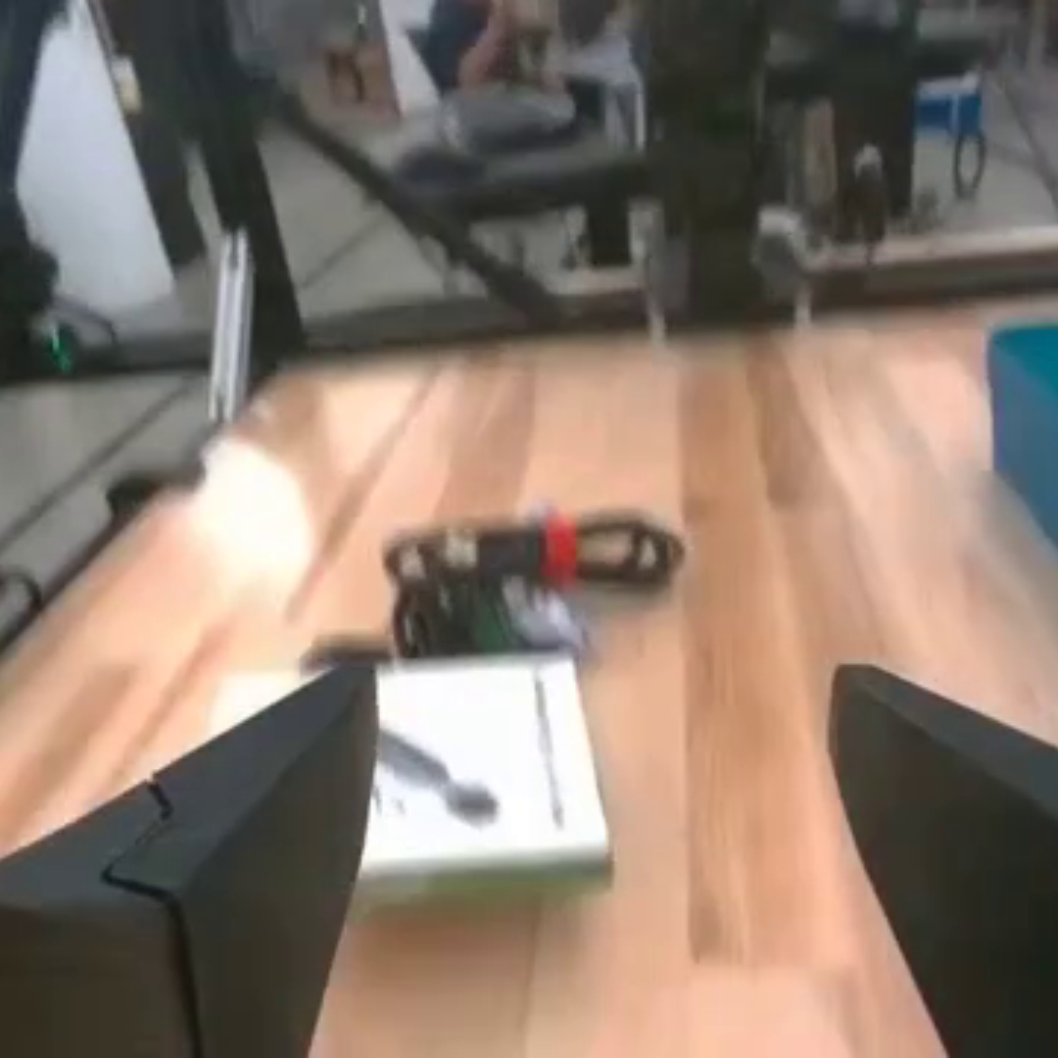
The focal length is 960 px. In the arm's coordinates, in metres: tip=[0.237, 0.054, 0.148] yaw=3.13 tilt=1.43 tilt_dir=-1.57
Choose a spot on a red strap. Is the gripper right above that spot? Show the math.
Red strap: at (559, 530)
Going straight down, the gripper lands: below the picture
Gap right in the picture: about -0.003 m
Gap up in the picture: about 0.274 m
Picture right, in the arm's axes = (cos(yaw), sin(yaw)) = (cos(3.13), sin(3.13)) = (-1.000, 0.012)
Picture up, in the arm's axes = (-sin(yaw), cos(yaw)) = (-0.012, -1.000)
Move = gap right * picture right + gap up * picture up = -0.003 * (-1.000, 0.012) + 0.274 * (-0.012, -1.000) = (0.000, -0.274) m
Goal = tip + move = (0.237, 0.054) + (0.000, -0.274) = (0.237, -0.220) m
Length of the move = sqrt(0.000^2 + (-0.274)^2) = 0.274 m
Lined up (within 0.02 m)? 0.274 >= 0.02, so no
